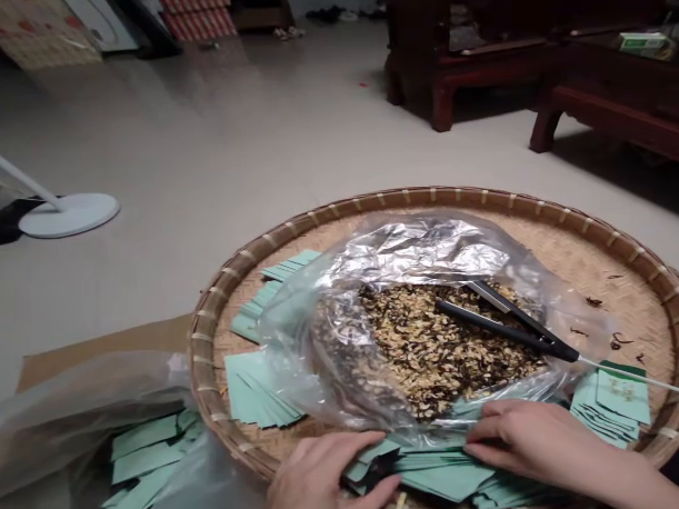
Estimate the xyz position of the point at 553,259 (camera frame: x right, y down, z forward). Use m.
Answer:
(0.380, 0.009, 0.556)

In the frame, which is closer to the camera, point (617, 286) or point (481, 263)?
point (481, 263)

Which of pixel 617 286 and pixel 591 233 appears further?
pixel 591 233

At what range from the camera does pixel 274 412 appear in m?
0.418

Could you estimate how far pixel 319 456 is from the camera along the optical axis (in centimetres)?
27.0

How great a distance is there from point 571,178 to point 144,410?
6.460 feet

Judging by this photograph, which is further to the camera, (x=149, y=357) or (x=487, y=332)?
(x=149, y=357)

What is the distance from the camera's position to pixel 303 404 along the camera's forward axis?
337 millimetres

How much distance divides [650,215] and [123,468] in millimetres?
1987

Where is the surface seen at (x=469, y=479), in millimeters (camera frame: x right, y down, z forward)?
(108, 255, 252)

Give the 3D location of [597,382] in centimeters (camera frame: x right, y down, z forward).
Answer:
(29.8, 19.6, 33.1)

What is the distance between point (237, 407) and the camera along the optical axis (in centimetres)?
43.8

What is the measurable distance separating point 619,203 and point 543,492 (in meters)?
1.681

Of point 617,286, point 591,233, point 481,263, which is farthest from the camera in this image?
point 591,233

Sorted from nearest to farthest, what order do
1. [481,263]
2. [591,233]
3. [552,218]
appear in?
1. [481,263]
2. [591,233]
3. [552,218]

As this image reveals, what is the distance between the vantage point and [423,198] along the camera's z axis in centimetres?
71.5

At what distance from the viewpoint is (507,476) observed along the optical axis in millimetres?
263

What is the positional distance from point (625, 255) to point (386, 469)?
20.83 inches

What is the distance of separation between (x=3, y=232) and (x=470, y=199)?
6.642 ft

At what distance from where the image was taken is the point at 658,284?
423mm

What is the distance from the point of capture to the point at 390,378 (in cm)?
34.0

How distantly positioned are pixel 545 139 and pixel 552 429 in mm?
1817

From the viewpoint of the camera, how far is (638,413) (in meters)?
0.281
